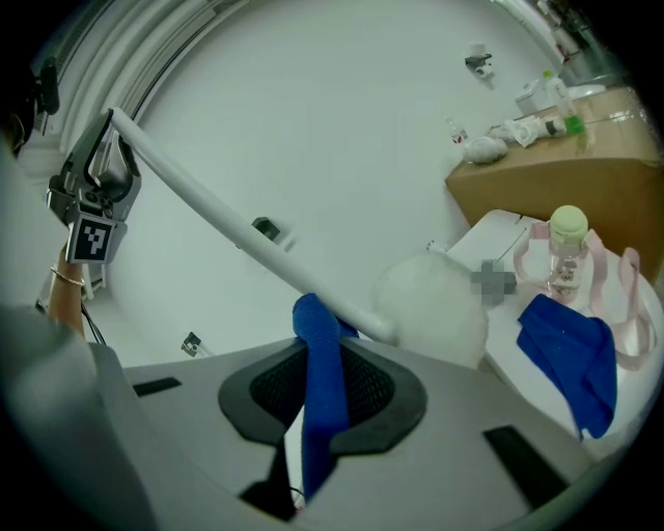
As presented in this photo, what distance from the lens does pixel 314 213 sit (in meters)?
0.689

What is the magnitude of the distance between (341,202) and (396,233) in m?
0.296

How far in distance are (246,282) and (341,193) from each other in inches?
26.74

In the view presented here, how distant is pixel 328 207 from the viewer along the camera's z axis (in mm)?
678

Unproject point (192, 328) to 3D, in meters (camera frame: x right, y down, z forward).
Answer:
(-1.097, 0.541, 0.972)

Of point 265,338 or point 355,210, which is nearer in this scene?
point 355,210

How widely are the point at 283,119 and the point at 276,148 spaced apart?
15.1cm

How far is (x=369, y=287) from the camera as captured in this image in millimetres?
787

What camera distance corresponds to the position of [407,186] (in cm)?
62.9

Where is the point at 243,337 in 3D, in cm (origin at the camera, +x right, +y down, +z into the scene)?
(-58.5, 52.6, 94.1)

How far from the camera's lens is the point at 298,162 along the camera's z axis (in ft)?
2.046

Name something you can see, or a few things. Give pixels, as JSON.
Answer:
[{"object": "long white handle", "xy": [224, 214]}, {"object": "pale cap", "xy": [566, 240]}]

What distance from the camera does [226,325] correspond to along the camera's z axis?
918 mm

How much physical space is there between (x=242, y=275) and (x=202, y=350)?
96.6 centimetres

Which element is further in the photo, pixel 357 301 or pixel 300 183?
pixel 357 301

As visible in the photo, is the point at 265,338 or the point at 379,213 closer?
the point at 379,213

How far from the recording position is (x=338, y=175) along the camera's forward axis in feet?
2.079

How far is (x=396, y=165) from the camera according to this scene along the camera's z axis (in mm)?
604
